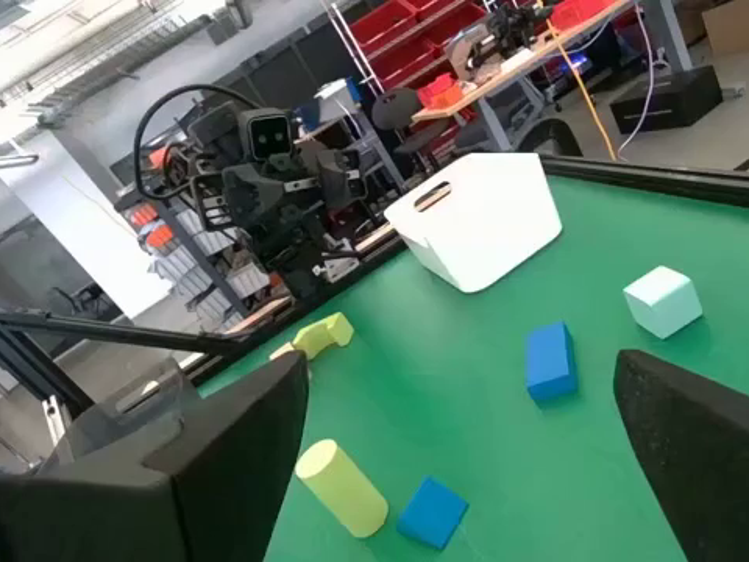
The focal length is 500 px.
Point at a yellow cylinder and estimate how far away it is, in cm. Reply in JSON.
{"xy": [326, 470], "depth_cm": 28.9}
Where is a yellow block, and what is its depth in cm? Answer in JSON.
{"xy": [331, 330], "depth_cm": 56.8}
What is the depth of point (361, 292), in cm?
68.7
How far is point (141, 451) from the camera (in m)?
0.062
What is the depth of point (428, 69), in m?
3.766
